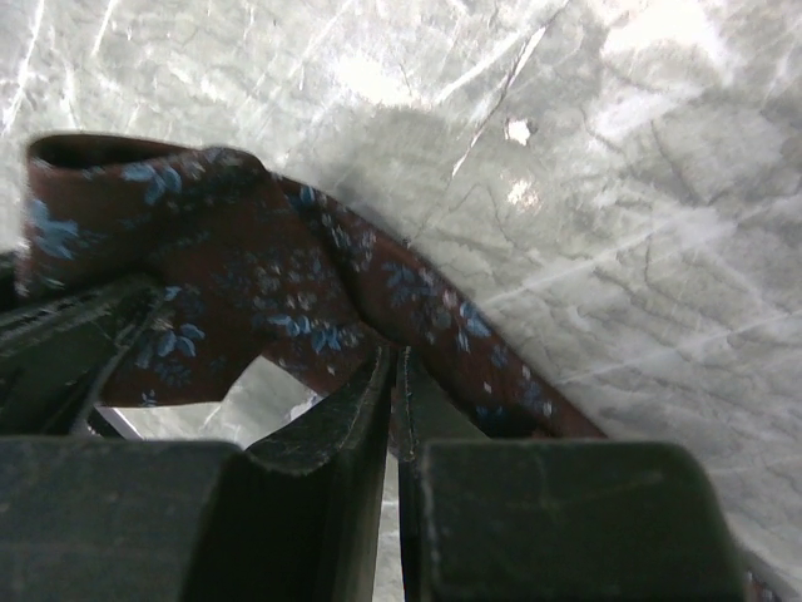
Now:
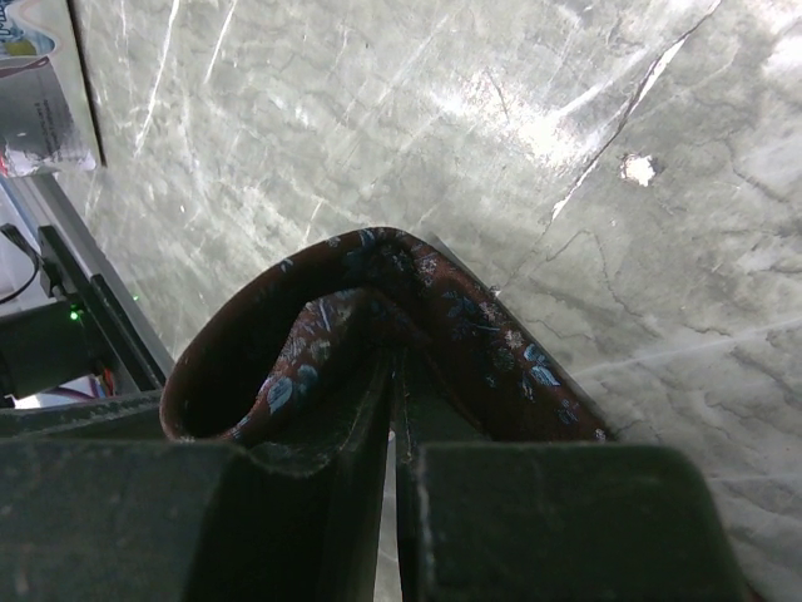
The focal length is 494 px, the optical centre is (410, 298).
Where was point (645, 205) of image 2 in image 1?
[525, 159]
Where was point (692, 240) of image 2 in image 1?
[560, 185]
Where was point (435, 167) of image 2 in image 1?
[347, 135]
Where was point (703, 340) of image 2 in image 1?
[573, 265]
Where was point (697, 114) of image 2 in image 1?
[558, 86]
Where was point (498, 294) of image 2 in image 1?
[410, 245]
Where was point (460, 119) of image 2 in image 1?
[368, 92]
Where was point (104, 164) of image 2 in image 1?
out of view
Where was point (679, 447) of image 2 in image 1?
[562, 353]
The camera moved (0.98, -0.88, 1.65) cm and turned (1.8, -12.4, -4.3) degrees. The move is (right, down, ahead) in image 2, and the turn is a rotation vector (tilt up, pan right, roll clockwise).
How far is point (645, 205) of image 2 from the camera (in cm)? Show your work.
Same point in image 1: (525, 159)
Lens distortion: small
With the camera's turn undone = (525, 159) rotated by (-1.8, 12.4, 4.3) degrees = (655, 179)
Shift in y = 179 - 205 = -26 px
Pixels from centre = 179 - 298 = -119 px
Depth = (focal length * move down - pixels from centre * move ahead) / shift = (494 * (-0.88) - (-119) * 1.65) / (-26) = (-434.72 - (-196.35)) / (-26) = -238.37 / (-26) = 9.2 cm
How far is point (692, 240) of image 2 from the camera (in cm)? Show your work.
Same point in image 1: (560, 185)
Lens distortion: small
With the camera's turn undone = (560, 185) rotated by (-1.8, 12.4, 4.3) degrees = (694, 208)
Shift in y = 208 - 240 = -32 px
Pixels from centre = 208 - 298 = -90 px
Depth = (focal length * move down - pixels from centre * move ahead) / shift = (494 * (-0.88) - (-90) * 1.65) / (-32) = (-434.72 - (-148.5)) / (-32) = -286.22 / (-32) = 8.9 cm
